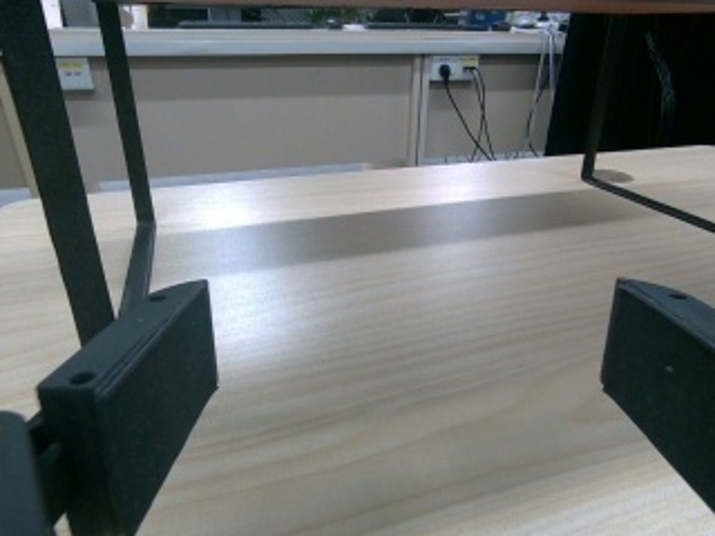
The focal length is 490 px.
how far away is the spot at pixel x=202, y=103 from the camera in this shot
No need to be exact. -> 122cm
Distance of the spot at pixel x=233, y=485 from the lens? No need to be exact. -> 14cm
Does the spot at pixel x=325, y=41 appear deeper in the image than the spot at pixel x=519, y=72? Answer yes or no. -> no
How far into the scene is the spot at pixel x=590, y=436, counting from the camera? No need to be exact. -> 16cm
